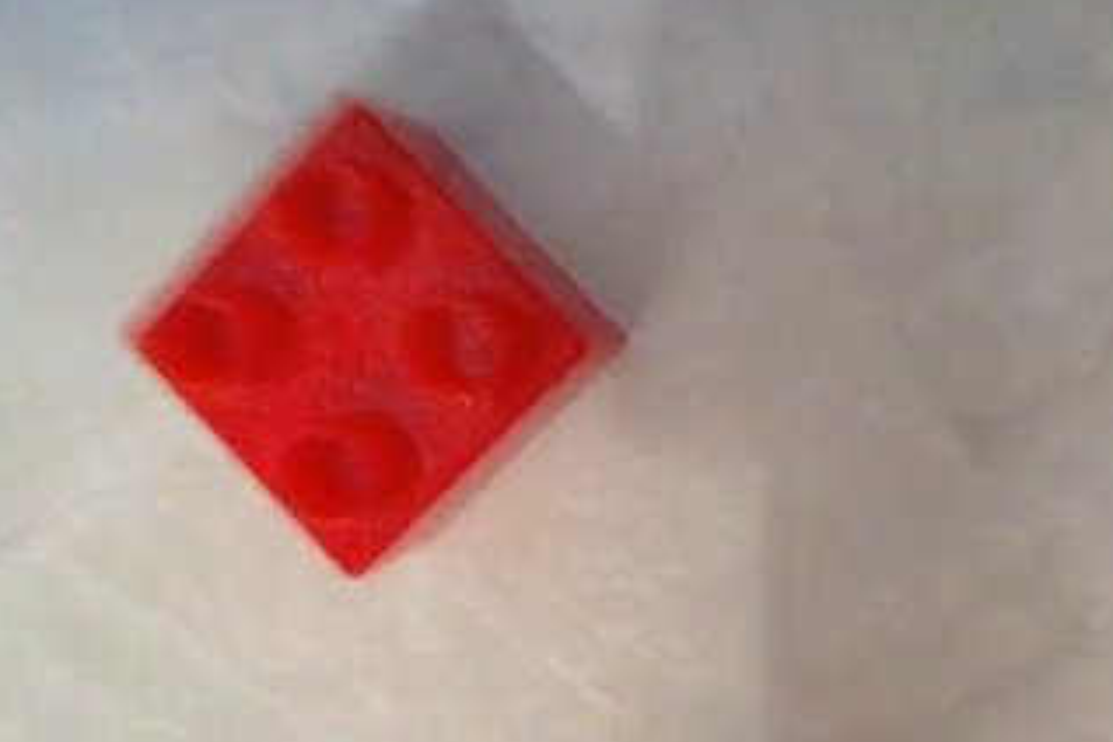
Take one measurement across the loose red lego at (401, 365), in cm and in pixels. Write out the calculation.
Real size ≈ 3.1 cm
Edge pixels: (250, 205), (489, 457)
Size in the image = sqrt((489 - 250)^2 + (457 - 205)^2) = 347 px
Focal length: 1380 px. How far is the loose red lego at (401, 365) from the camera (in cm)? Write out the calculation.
Distance = focal length * real size / size in the image = 1380 * 3.1 / 347 = 12.3 cm
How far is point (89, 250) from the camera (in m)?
0.14
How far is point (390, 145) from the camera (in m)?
0.12
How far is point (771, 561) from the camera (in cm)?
14.1
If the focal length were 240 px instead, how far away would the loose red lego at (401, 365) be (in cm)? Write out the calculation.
Distance = focal length * real size / size in the image = 240 * 3.1 / 347 = 2.1 cm
